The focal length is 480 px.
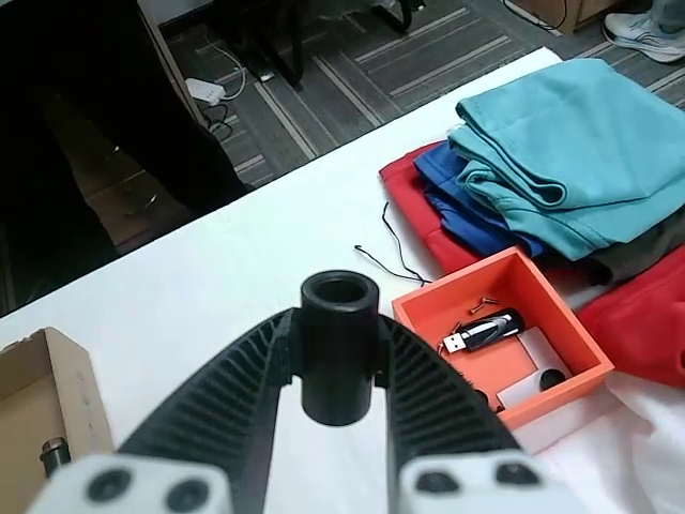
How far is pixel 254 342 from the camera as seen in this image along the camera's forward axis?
0.120m

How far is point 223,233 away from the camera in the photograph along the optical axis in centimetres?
44.6

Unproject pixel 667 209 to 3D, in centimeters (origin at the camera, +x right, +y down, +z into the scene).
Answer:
(21.9, -3.3, 33.6)

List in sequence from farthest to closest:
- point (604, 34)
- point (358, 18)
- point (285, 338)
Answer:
point (358, 18) → point (604, 34) → point (285, 338)

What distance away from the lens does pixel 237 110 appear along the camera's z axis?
1.532 meters

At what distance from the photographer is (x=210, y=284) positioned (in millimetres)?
419

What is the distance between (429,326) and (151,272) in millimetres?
254

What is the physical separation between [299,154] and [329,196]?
3.204 feet

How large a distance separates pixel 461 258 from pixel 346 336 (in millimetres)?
257

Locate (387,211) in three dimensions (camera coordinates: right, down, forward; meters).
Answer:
(0.032, -0.041, 0.428)

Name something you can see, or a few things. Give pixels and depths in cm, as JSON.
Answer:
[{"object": "upright black sleeve", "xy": [339, 359], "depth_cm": 12.8}, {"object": "orange tray", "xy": [547, 307], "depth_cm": 32.4}]

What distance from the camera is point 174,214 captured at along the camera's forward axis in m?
1.247

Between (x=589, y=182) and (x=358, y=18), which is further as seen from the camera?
(x=358, y=18)

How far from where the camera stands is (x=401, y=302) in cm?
32.6

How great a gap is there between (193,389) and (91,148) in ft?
4.314

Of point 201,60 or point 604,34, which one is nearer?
point 604,34

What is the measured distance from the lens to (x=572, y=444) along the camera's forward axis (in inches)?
12.11

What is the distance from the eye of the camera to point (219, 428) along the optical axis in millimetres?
90
